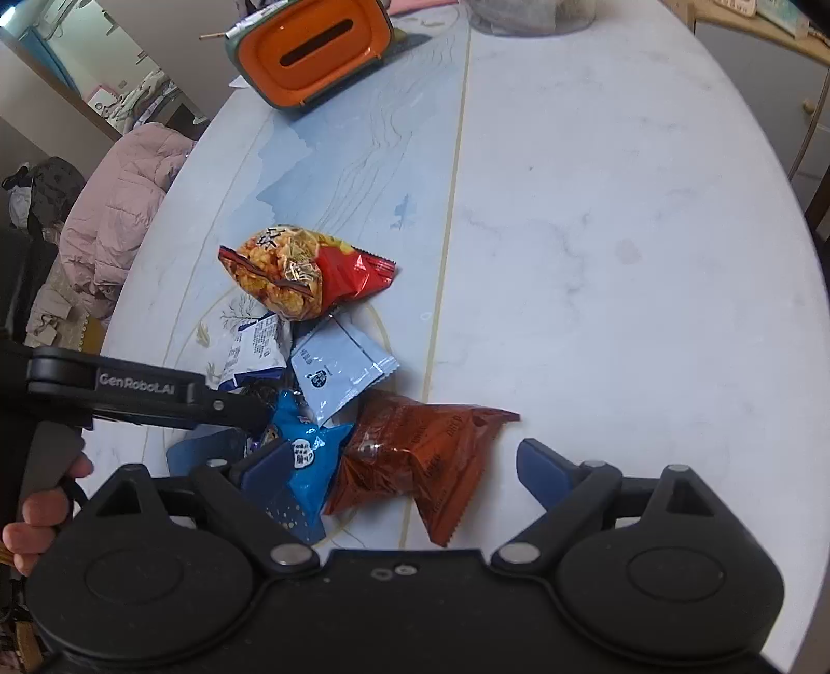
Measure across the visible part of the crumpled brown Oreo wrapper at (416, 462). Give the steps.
Actual size ~ 7.3 cm
Opposite edges: (346, 443), (481, 480)
Size in pixels = sqrt((481 - 346)**2 + (480 - 443)**2) = 140 px
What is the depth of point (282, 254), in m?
0.234
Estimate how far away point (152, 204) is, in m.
0.750
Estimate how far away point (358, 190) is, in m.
0.331
